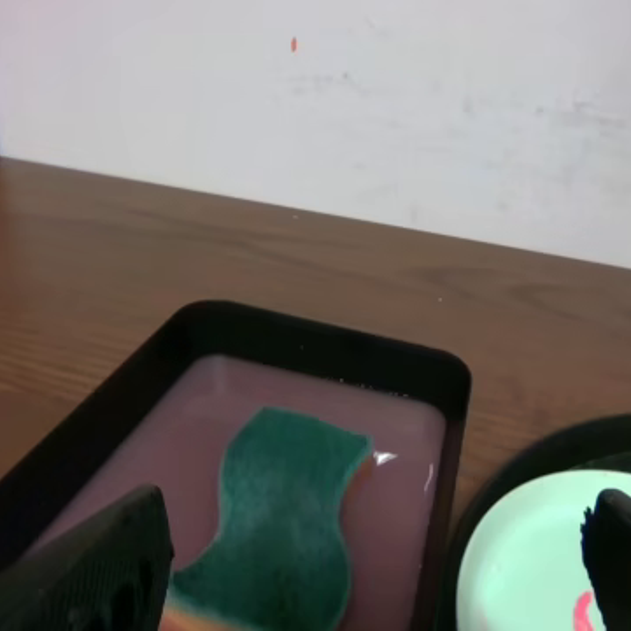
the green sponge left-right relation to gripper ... left
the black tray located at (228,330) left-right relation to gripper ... left
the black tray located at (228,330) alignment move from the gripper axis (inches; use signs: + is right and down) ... [-4, 4]
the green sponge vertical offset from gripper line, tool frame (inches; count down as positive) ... 5
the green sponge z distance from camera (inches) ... 9
